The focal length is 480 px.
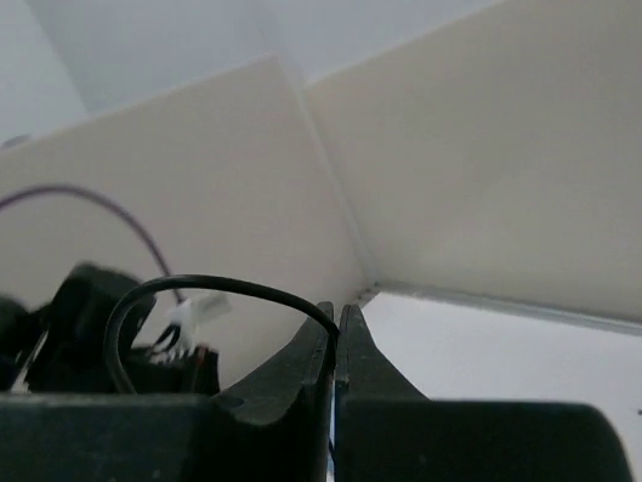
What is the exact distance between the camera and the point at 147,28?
47.17 inches

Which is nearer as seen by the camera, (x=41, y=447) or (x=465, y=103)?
(x=41, y=447)

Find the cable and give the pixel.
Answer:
[204, 283]

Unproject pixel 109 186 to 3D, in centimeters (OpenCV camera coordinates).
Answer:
(-33.0, -8.5, 77.3)

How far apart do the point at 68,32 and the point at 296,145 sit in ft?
3.087

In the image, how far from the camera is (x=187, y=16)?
1.077 meters

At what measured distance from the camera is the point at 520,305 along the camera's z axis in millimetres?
825

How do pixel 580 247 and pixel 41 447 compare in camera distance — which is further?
pixel 580 247

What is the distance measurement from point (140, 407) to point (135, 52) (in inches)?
56.33

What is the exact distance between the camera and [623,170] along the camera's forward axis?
0.611m

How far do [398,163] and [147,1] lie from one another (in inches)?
28.53

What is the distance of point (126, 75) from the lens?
4.496 ft

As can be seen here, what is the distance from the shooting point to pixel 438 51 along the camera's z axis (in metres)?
0.724

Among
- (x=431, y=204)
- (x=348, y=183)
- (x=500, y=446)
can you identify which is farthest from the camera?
(x=348, y=183)

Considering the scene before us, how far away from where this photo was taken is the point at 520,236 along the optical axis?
0.789m

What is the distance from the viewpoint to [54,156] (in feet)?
2.365

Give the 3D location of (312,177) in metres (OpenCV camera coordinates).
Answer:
(-0.016, -0.133, 1.015)

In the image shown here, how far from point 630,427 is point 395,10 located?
2.228ft
